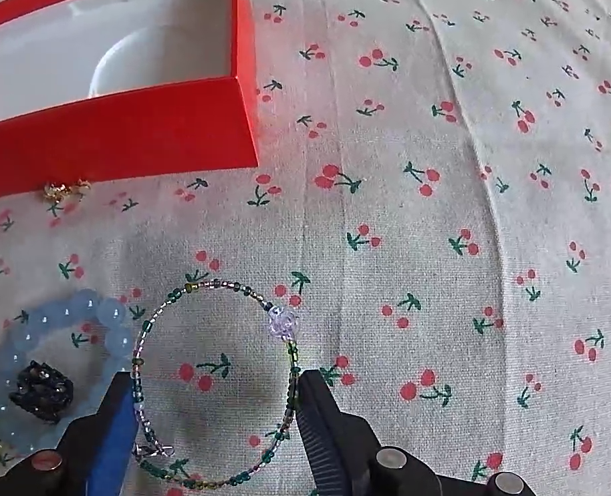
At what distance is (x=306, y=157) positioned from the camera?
167mm

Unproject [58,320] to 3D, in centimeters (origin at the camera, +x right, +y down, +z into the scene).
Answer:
(-9.7, 2.8, 14.0)

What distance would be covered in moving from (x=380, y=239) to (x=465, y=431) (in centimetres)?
7.7

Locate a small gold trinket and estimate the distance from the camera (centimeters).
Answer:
[65, 191], 16.3 centimeters

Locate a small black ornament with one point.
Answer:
(43, 387)

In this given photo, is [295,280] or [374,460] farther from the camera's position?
[295,280]

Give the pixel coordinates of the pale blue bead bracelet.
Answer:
(56, 342)

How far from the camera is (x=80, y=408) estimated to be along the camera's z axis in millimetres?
129

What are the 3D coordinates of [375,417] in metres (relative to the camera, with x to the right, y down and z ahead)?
(0.025, 0.056, 0.130)

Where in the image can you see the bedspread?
(485, 208)

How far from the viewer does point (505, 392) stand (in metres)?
0.132

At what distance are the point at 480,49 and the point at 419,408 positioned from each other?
7.11 inches

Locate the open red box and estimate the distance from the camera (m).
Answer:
(84, 141), 0.135 m

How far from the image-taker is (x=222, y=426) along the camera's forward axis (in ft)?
0.418

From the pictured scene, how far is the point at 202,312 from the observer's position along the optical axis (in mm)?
142

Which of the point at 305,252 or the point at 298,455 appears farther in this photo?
the point at 305,252

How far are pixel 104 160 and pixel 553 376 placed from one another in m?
0.198

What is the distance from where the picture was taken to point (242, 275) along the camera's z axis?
0.478 feet

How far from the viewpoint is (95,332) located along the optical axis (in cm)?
14.0

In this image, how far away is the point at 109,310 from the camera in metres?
0.142

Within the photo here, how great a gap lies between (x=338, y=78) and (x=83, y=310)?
15.2cm
